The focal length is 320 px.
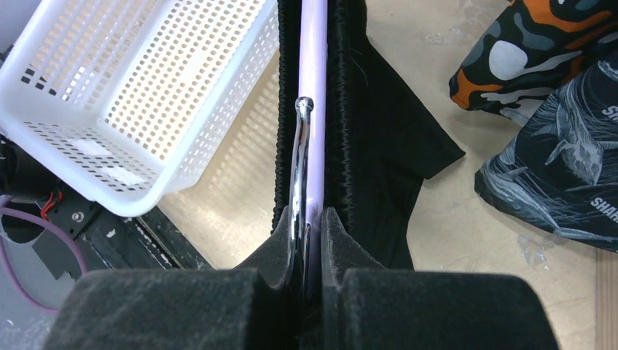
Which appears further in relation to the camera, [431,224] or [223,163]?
[223,163]

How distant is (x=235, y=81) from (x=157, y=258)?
0.780ft

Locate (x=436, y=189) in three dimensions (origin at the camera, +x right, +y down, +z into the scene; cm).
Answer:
(12.9, 0.9, 33.4)

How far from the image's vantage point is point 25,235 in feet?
1.418

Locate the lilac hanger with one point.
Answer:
(313, 81)

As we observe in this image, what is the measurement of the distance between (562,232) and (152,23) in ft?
1.791

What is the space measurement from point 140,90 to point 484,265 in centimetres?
47.6

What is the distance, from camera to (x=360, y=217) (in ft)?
1.122

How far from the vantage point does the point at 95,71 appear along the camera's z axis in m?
0.418

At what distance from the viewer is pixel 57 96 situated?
1.301ft

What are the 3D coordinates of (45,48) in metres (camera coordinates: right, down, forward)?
(-0.318, -0.156, 0.370)

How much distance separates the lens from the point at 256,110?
39.5 centimetres

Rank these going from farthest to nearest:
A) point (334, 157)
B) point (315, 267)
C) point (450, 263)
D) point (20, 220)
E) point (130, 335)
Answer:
point (20, 220)
point (450, 263)
point (334, 157)
point (315, 267)
point (130, 335)

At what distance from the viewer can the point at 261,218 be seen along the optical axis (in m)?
0.372

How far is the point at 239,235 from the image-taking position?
1.229 ft

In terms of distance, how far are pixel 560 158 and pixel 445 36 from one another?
0.648 ft

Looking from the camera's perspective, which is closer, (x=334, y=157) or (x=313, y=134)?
(x=313, y=134)

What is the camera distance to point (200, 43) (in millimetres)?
423
